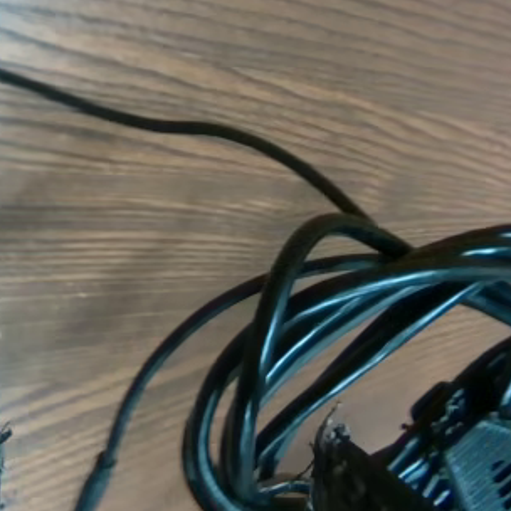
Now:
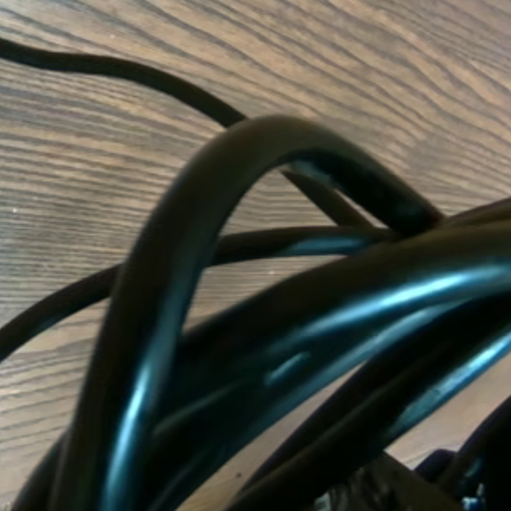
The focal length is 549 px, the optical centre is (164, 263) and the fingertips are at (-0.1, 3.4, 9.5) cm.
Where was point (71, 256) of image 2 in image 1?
[126, 323]
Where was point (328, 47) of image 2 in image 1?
[302, 126]
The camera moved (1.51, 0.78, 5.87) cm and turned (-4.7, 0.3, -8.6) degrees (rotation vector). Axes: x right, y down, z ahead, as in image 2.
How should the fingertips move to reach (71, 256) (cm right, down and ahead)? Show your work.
In image 1: (126, 323)
Lens distortion: small
Without the rotation = (126, 323) rotated by (4.7, -0.3, 8.6) degrees = (118, 271)
Parallax in x = 118 − 71 = 47 px
Pixels from centre = 118 − 164 = -46 px
Depth = (focal length × move right − pixels from centre × move ahead) / parallax = (549 × 1.51 − (-46) × 5.87) / 47 = (828.99 − (-270.02)) / 47 = 1099.01 / 47 = 23.4 cm
Right of the camera = (x − centre x) × depth / focal length = (71 − 164) × 23.4 / 549 = -4.0 cm
Down from the camera = (y − centre y) × depth / focal length = (256 − 263) × 23.4 / 549 = -0.3 cm
Offset = (right, down, depth) − fingertips = (-4.0, -0.3, 23.4) − (-0.1, 3.4, 9.5) = (-3.9, -3.7, 13.9) cm
Between the fingers? no
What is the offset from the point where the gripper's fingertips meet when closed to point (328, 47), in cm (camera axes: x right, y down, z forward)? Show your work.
In image 1: (302, 126)
Lens distortion: small
Without the rotation = (302, 126) rotated by (4.7, -0.3, 8.6) degrees = (325, 100)
Parallax in y = 100 − 47 = 53 px
Pixels from centre = 100 − 263 = -163 px
Depth = (focal length × move down − pixels from centre × move ahead) / parallax = (549 × 0.78 − (-163) × 5.87) / 53 = (428.22 − (-956.81)) / 53 = 1385.03 / 53 = 26.1 cm
Right of the camera = (x − centre x) × depth / focal length = (328 − 164) × 26.1 / 549 = 7.8 cm
Down from the camera = (y − centre y) × depth / focal length = (47 − 263) × 26.1 / 549 = -10.3 cm
Offset = (right, down, depth) − fingertips = (7.8, -10.3, 26.1) − (-0.1, 3.4, 9.5) = (7.9, -13.7, 16.6) cm
Between the fingers? no
